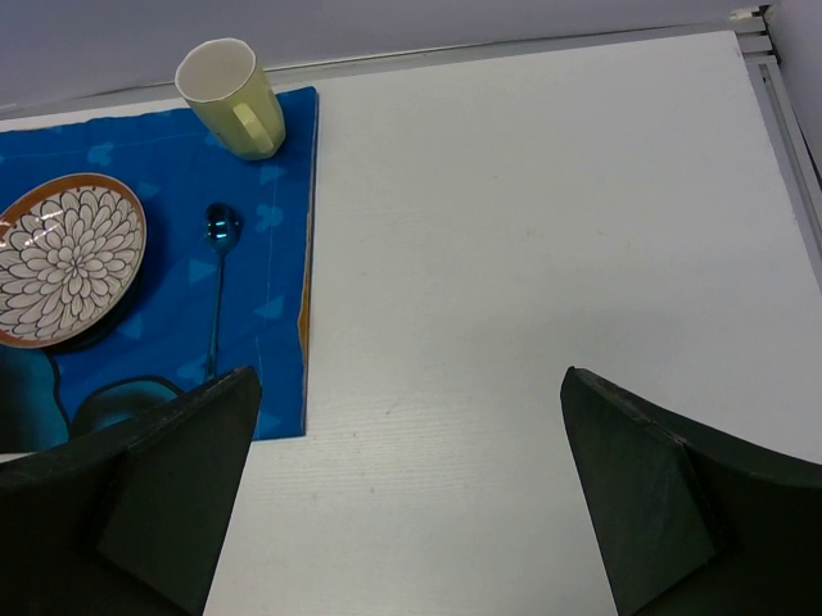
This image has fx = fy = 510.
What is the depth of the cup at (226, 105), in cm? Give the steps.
Physical size ≈ 7.6 cm
Endpoints: (202, 120), (267, 81)
Size in pixels = sqrt((267 - 202)^2 + (120 - 81)^2) = 76 px
Distance from the camera = focal length * physical size / size in pixels = 510 * 7.6 / 76 = 51.0 cm
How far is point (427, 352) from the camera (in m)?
0.471
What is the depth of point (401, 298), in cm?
49.5
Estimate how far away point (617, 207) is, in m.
0.496
